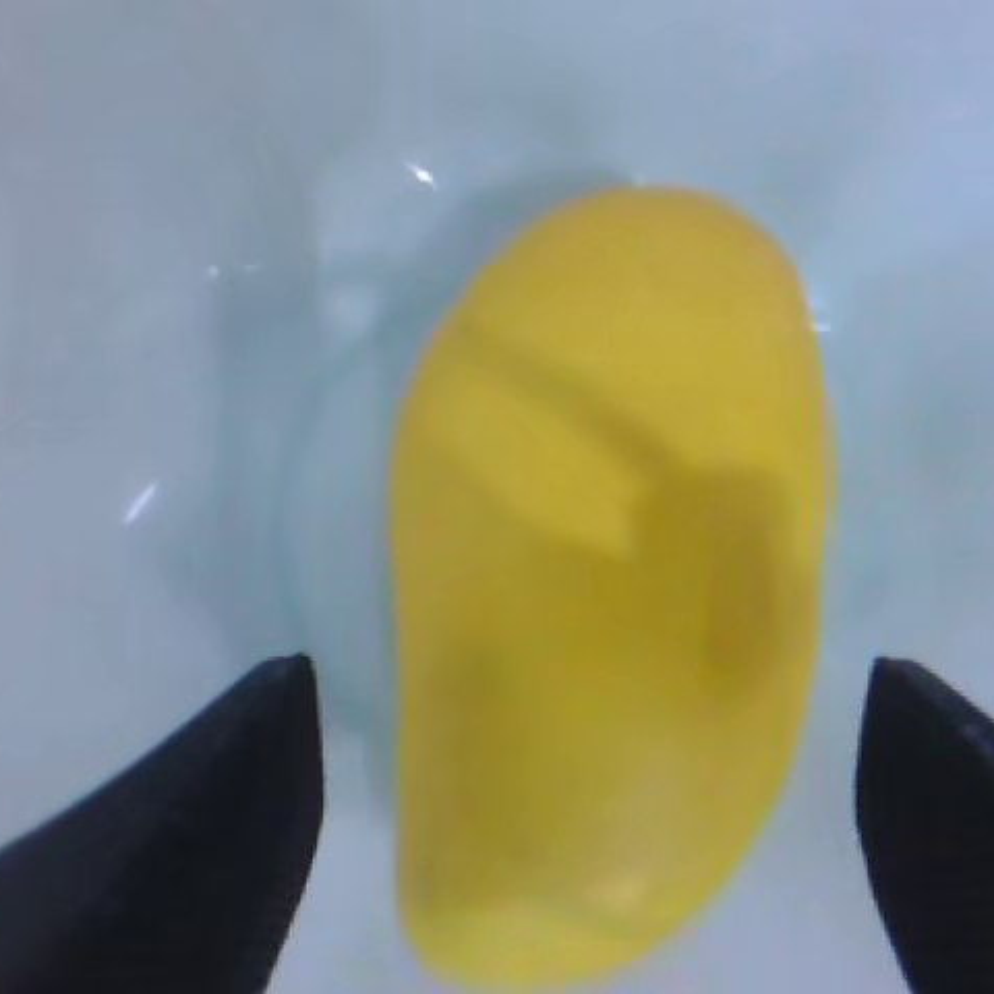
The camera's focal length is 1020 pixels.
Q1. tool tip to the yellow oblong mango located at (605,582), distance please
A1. Looks like 21 millimeters.

